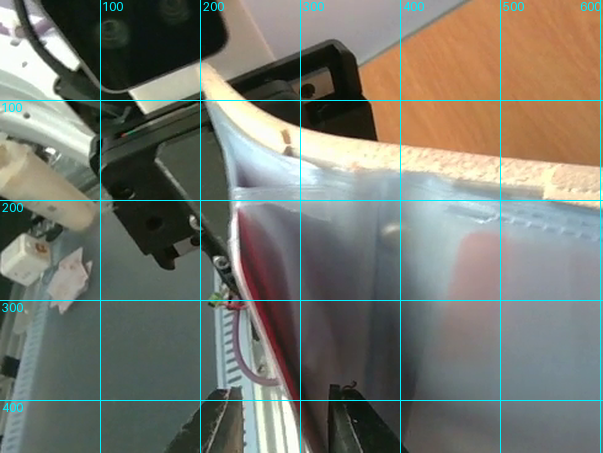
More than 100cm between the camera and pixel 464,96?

no

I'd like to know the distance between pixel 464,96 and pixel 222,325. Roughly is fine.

36cm

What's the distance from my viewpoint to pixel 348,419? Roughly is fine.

8cm

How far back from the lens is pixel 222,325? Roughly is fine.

53cm

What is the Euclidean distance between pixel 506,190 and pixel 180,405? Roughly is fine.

50cm

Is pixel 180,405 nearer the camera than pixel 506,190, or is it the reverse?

pixel 506,190

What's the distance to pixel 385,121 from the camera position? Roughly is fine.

57cm

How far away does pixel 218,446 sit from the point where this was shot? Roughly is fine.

7cm

